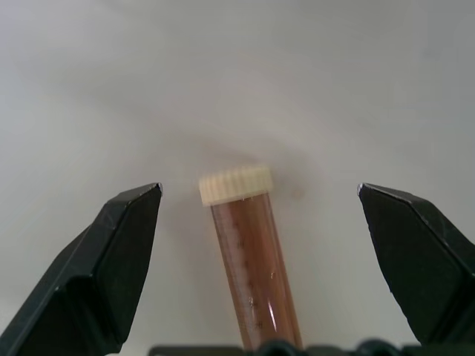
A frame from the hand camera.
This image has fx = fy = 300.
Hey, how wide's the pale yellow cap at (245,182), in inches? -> approx. 0.5 inches
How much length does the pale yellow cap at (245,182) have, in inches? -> approx. 1.2 inches
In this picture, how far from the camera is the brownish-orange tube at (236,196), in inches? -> approx. 4.8 inches
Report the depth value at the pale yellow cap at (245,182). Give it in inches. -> approx. 4.8 inches
